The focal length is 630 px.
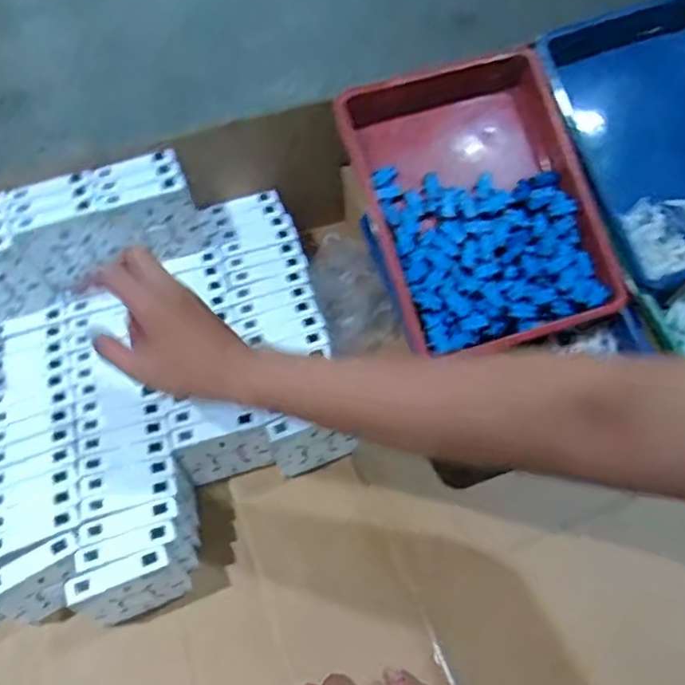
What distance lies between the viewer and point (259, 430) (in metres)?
0.602

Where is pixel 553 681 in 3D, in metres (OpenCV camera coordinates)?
(0.190, 0.306, 0.534)

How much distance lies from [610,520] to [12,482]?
56.4 cm

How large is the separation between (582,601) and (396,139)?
1.737 ft

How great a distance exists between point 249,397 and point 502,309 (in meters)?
0.317

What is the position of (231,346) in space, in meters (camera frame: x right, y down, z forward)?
(-0.085, 0.005, 0.494)

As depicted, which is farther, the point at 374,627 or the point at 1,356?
the point at 1,356

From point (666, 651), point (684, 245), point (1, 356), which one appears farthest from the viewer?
point (684, 245)

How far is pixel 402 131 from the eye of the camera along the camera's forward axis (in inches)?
29.19

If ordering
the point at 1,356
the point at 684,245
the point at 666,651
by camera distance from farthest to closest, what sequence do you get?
the point at 684,245, the point at 1,356, the point at 666,651

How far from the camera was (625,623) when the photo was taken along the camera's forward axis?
1.767 ft

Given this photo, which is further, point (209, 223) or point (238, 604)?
point (209, 223)

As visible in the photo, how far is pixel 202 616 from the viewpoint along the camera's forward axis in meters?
0.581

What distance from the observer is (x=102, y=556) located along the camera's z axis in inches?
20.87

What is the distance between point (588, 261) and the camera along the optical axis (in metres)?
0.694

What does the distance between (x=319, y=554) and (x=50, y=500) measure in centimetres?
25.0

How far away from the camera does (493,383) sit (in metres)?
0.426

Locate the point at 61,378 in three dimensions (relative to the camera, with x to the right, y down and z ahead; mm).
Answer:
(-279, 39, 640)

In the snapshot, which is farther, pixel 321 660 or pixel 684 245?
pixel 684 245

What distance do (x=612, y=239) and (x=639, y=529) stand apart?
30.5 centimetres

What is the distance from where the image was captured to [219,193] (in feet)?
2.526

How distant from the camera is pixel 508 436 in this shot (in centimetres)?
42.8

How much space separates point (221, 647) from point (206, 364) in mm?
284
